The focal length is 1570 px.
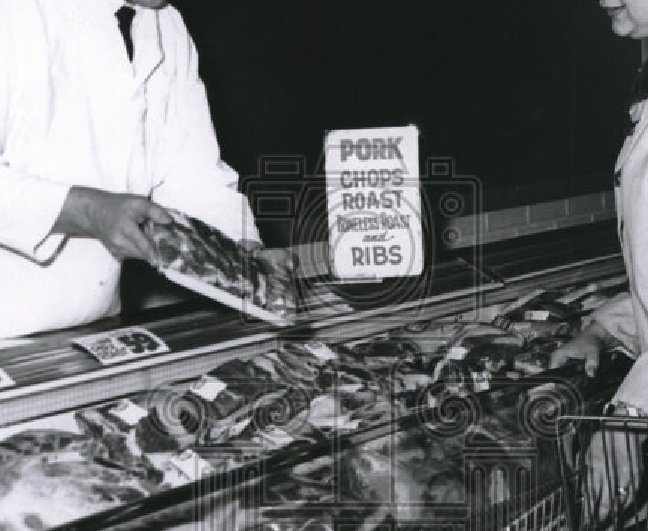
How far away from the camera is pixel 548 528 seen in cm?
288

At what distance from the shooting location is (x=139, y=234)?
3.08m

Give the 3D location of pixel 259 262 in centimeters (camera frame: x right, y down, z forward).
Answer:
(-14, -1, 333)

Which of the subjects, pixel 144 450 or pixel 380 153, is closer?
pixel 144 450

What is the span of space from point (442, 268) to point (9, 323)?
115 centimetres

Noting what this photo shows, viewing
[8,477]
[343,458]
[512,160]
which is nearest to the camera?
[8,477]

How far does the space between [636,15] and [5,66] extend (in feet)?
4.21

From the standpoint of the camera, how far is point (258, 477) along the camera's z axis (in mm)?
2925

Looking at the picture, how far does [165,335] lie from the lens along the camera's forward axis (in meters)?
3.09

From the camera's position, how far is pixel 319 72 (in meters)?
3.46

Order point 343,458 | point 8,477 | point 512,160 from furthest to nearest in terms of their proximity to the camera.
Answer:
point 512,160 > point 343,458 > point 8,477

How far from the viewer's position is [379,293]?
353 centimetres

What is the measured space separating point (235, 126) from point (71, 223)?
48 centimetres

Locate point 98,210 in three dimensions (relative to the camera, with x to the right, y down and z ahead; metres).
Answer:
(-0.43, -0.11, 3.03)

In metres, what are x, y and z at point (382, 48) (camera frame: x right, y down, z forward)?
(0.13, -0.49, 3.55)

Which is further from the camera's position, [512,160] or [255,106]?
[512,160]

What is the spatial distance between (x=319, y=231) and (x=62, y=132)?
27.1 inches

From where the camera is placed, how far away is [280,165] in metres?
3.39

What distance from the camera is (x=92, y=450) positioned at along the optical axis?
8.82 ft

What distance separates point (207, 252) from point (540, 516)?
0.86 metres

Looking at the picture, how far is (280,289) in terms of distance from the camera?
11.0 feet

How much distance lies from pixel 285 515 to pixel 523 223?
134 cm
